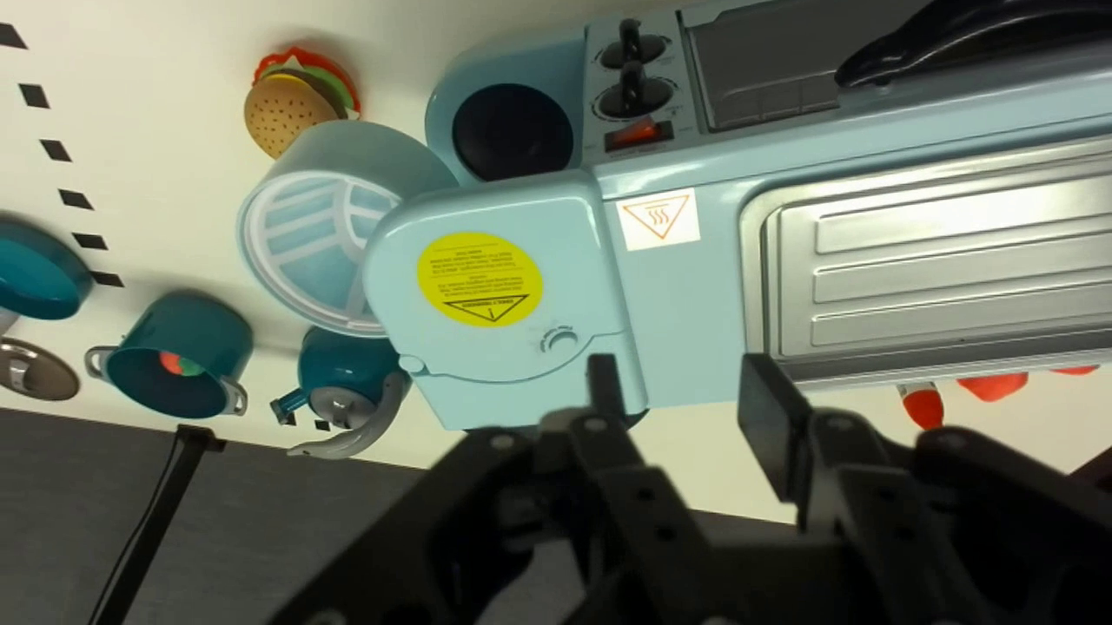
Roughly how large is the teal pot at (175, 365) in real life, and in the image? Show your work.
Physical span ≈ 15.9 cm
Edges: (96, 346), (247, 360)
Span in pixels = √((247 - 96)² + (360 - 346)²) = 152 px
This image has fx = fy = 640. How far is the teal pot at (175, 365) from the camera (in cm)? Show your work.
Distance = focal length × physical span / span in pixels = 640 × 15.9 / 152 = 66.9 cm
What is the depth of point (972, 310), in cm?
32.7
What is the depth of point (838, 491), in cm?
10.2
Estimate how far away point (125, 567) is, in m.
0.778
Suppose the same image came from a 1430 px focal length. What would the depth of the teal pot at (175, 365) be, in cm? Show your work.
Distance = focal length × physical span / span in pixels = 1430 × 15.9 / 152 = 149.6 cm
